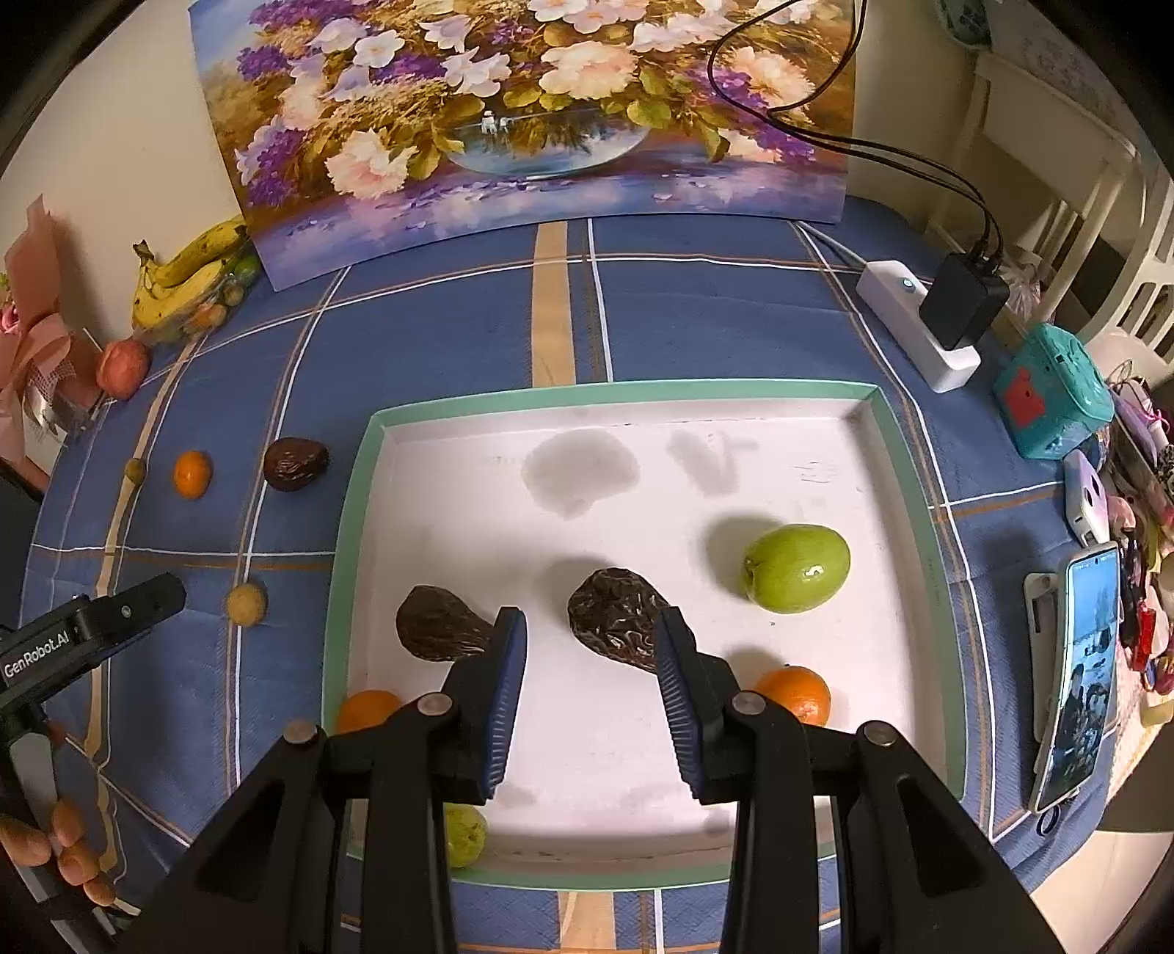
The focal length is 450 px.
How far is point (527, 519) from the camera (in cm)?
22.4
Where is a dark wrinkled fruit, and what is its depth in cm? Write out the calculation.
Position in the image: (613, 610)
Endpoints: (605, 656), (633, 572)
Size in pixels = √((633 - 605)² + (656 - 572)²) = 89 px
True size ≈ 3.6 cm
Depth = focal length × true size / size in pixels = 450 × 3.6 / 89 = 18.2 cm
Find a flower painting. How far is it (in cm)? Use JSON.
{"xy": [470, 124], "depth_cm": 26.1}
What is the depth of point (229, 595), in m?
0.199
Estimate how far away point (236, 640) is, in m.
0.206
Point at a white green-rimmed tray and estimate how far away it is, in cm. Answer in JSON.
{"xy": [491, 498], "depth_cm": 23.0}
